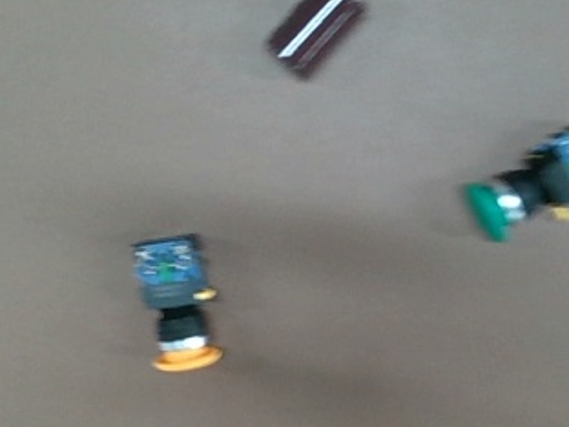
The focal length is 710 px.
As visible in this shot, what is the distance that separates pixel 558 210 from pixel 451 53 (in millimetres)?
107

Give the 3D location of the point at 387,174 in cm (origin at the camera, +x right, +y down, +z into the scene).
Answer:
(6.0, -2.2, 41.9)

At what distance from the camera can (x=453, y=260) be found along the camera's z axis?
423 mm

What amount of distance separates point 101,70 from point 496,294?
0.883 feet

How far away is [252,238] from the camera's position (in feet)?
1.412

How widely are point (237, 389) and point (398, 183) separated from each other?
0.164 m

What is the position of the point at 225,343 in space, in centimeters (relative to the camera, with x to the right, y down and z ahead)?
(-3.7, 8.3, 44.0)

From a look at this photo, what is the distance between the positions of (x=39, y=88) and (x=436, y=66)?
231 mm

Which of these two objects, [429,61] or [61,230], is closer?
[429,61]

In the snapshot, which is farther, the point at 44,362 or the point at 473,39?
the point at 44,362

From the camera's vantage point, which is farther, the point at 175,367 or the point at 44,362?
the point at 44,362

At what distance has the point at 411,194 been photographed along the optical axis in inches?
16.54

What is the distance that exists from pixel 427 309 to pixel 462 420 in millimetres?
78

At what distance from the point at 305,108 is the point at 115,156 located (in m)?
0.116

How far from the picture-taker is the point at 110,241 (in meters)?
0.437

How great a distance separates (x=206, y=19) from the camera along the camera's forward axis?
416 millimetres

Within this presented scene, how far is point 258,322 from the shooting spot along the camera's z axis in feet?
1.433

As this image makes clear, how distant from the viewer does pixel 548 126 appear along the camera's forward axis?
410 mm

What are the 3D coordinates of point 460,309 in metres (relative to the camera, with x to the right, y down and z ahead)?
(0.108, 0.059, 0.426)

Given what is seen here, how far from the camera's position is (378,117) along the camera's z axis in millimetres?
416

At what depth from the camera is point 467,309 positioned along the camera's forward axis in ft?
1.398
